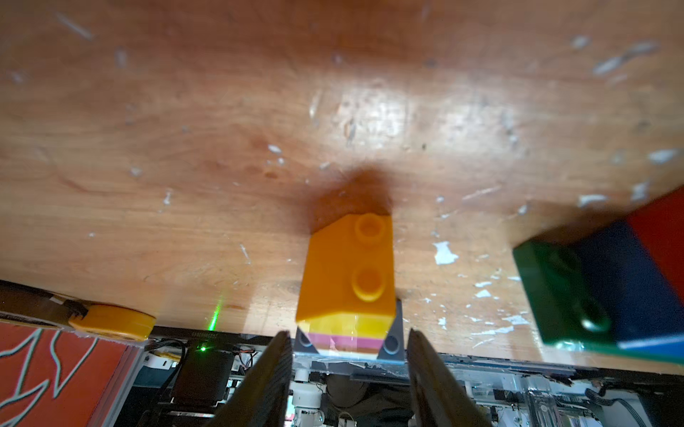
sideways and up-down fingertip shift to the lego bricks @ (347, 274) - 1 millimetre to the right, then 41 millimetres up
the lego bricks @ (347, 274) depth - 69 millimetres
